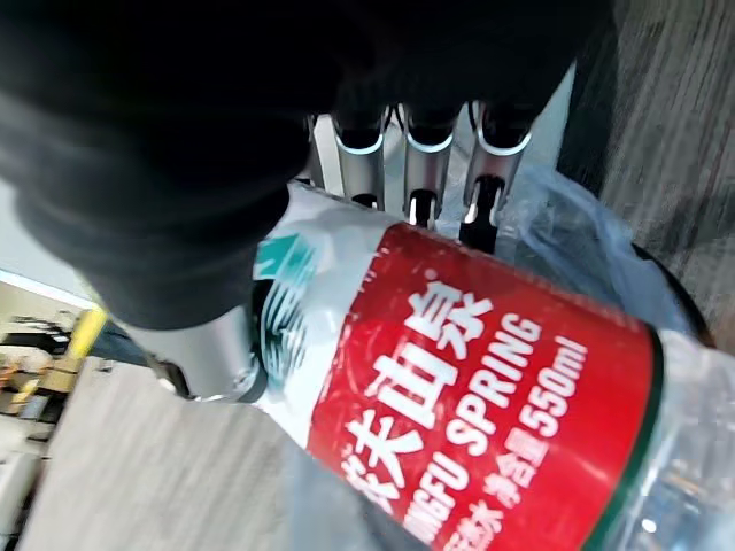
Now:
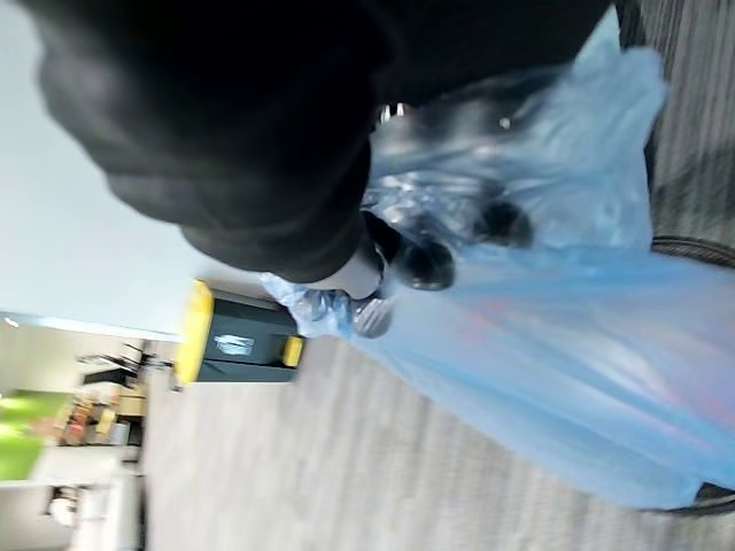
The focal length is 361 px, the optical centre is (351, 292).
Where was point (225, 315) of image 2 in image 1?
hidden
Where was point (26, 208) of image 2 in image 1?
out of view
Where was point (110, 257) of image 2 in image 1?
hidden
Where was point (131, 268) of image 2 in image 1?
hidden
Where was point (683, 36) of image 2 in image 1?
[655, 66]
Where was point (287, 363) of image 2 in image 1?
hidden
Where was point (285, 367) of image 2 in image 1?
hidden
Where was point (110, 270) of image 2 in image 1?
hidden
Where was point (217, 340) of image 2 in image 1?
hidden
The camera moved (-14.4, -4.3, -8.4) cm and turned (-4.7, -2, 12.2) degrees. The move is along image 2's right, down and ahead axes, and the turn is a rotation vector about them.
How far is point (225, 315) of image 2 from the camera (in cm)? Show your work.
Match in image 1: hidden, so can't triangulate
Depth ≈ 126.4 cm
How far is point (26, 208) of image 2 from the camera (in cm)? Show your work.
Match in image 1: out of view, so can't triangulate
Depth ≈ 115.1 cm
